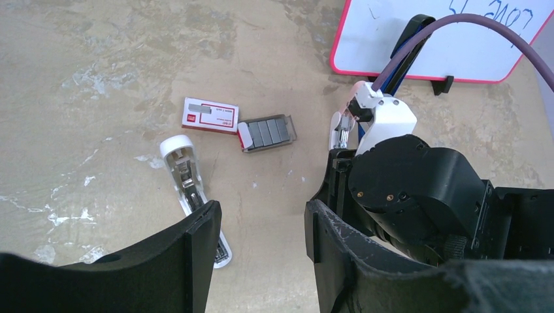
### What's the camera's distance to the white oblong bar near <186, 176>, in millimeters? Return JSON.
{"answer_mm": 279}

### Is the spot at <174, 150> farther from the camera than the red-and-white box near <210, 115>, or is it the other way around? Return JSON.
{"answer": "red-and-white box near <210, 115>"}

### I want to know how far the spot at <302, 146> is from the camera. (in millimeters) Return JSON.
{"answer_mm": 409}

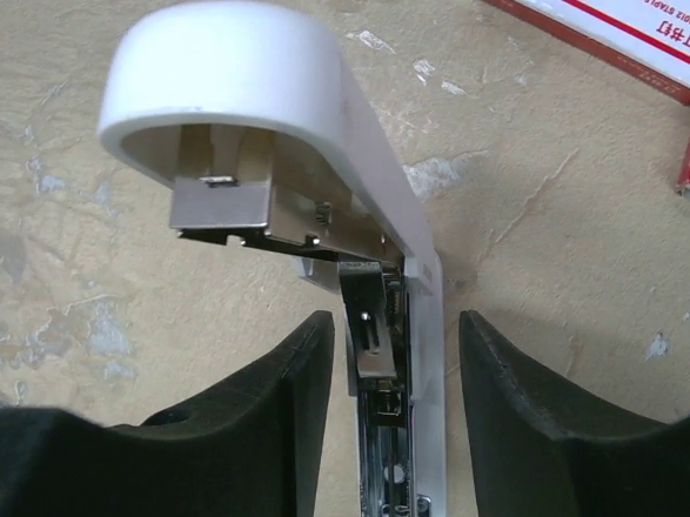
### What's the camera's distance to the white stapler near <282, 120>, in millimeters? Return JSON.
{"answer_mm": 54}

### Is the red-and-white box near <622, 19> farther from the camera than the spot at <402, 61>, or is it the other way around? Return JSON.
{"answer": "spot at <402, 61>"}

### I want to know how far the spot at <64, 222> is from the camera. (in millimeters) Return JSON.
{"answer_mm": 201}

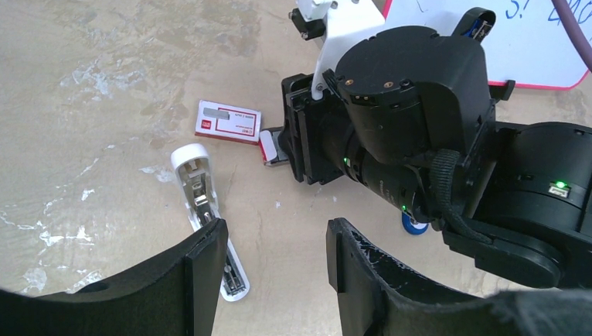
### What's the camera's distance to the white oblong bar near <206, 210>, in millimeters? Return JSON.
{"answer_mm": 312}

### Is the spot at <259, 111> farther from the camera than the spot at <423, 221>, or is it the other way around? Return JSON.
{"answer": "spot at <259, 111>"}

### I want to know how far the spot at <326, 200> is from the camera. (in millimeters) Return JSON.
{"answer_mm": 397}

